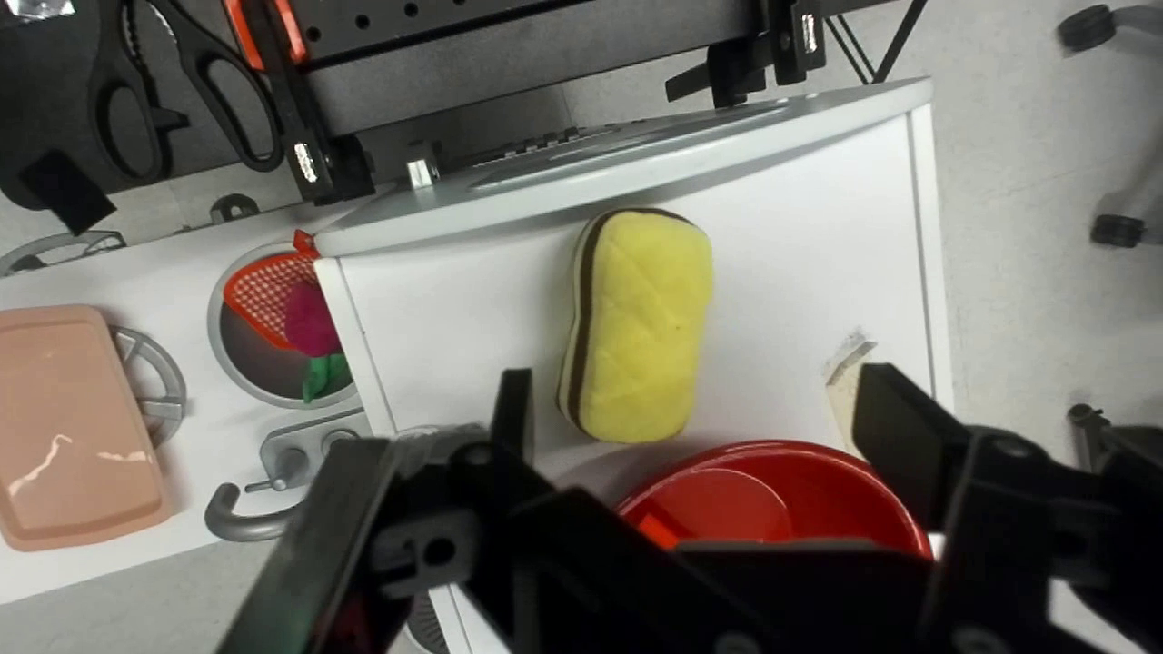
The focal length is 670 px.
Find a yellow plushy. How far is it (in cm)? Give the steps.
Pixel: (643, 251)
Edges: (621, 441), (651, 209)
Size in the image = sqrt((651 - 621)^2 + (441 - 209)^2) = 234 px
Actual size: about 8.7 cm
Distance from the camera = focal length * actual size / size in the image = 670 * 8.7 / 234 = 24.9 cm
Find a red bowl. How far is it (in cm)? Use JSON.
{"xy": [769, 491], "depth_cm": 30.3}
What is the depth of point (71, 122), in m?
0.346
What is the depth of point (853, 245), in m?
0.287
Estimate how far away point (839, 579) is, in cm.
9.0
